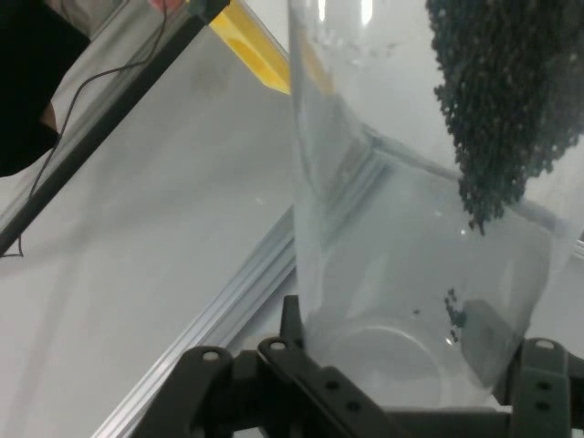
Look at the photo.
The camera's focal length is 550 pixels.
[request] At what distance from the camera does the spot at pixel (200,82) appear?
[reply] 5.3 feet
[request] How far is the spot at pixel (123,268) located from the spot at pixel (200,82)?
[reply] 2.0 feet
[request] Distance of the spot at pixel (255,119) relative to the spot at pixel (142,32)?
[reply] 4.3 feet
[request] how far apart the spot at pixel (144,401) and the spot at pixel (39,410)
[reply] 1.3 feet
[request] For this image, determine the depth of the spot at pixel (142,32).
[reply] 7.9 feet
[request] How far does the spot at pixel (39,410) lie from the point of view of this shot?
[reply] 4.0 feet
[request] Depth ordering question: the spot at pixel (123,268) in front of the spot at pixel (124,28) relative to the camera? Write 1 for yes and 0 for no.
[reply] 1
